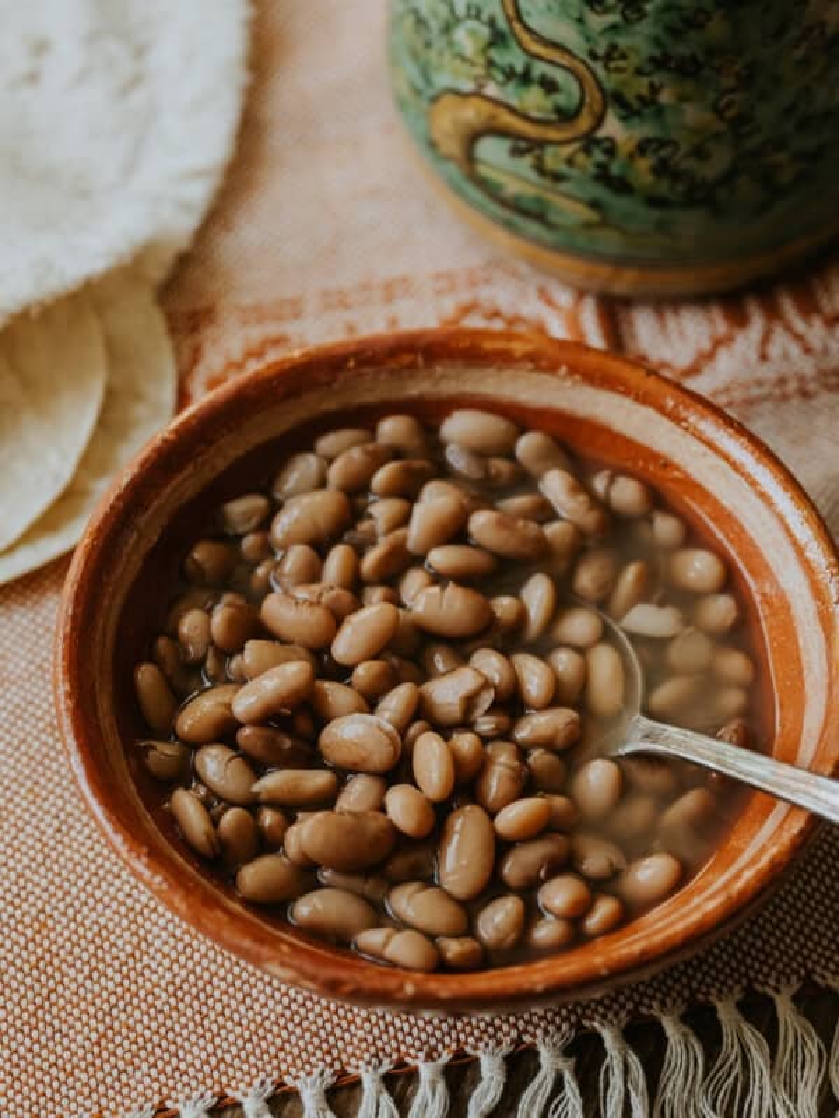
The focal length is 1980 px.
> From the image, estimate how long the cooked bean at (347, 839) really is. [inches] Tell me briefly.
0.6 inches.
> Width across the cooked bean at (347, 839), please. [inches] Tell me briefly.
About 0.4 inches, judging by the image.
